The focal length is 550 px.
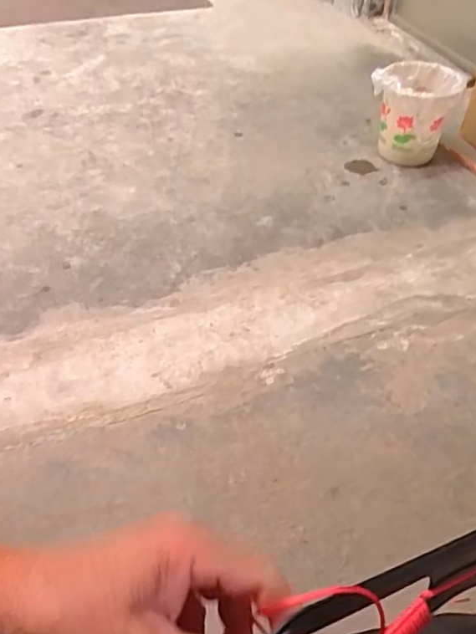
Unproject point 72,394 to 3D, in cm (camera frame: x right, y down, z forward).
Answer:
(-30.6, 14.3, 101.9)

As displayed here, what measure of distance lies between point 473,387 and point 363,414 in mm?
223

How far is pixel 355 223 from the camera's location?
1416 millimetres

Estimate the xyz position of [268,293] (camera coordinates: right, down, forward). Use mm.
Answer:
(68, -52, 1230)

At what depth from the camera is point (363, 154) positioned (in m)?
1.627

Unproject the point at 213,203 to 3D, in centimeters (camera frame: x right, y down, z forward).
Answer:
(-6.5, -30.4, 146.5)

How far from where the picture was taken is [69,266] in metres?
1.321

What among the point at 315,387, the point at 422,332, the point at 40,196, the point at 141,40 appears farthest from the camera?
the point at 141,40

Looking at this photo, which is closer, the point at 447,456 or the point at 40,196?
the point at 447,456

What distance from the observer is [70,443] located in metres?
0.939

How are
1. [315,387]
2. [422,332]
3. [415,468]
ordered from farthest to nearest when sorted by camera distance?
[422,332] > [315,387] > [415,468]

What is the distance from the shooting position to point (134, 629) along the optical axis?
0.233m

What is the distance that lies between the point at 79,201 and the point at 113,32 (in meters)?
1.169

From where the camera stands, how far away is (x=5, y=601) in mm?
234

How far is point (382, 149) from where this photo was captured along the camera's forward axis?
158.4 centimetres

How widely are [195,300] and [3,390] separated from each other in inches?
16.80

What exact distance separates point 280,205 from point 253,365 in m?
0.553

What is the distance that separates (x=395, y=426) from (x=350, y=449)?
9.6 centimetres

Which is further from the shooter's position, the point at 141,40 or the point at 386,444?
the point at 141,40

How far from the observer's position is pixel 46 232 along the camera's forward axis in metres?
1.443

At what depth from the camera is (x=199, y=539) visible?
257 mm

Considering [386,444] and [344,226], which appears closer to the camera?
[386,444]

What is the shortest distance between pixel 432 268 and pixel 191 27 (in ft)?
5.457
